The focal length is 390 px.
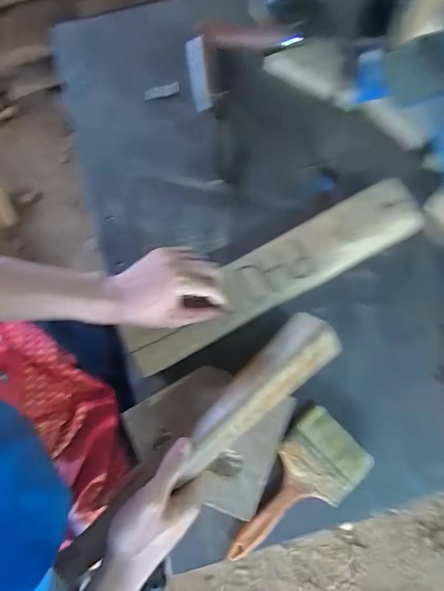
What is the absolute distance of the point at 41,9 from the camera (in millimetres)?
1227

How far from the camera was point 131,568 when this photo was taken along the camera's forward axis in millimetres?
338

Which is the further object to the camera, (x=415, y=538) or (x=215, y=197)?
(x=415, y=538)

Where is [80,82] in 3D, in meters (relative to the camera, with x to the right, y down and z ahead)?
(-0.226, -0.343, 0.617)

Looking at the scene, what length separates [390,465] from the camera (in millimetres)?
452

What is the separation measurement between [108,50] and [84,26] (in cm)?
4.7

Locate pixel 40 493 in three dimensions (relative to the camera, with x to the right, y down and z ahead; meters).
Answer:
(-0.174, 0.191, 0.370)

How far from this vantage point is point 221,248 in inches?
20.48

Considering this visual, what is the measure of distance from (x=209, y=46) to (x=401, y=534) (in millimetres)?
1327

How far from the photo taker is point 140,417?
45.5 cm

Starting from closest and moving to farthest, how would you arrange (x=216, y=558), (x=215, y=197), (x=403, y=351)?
(x=216, y=558)
(x=403, y=351)
(x=215, y=197)

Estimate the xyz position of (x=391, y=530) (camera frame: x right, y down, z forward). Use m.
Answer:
(0.503, 0.698, 1.141)

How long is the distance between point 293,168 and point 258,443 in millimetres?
368

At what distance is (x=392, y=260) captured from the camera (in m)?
0.50

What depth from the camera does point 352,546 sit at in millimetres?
1108

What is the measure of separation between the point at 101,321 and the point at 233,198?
9.85 inches

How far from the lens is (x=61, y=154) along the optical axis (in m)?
1.31

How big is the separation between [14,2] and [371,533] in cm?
195.1

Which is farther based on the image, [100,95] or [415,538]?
[415,538]

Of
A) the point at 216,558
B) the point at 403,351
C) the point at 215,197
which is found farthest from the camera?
the point at 215,197

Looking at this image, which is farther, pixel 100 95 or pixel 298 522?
pixel 100 95

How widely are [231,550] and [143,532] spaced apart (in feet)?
0.46

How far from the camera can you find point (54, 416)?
17.93 inches
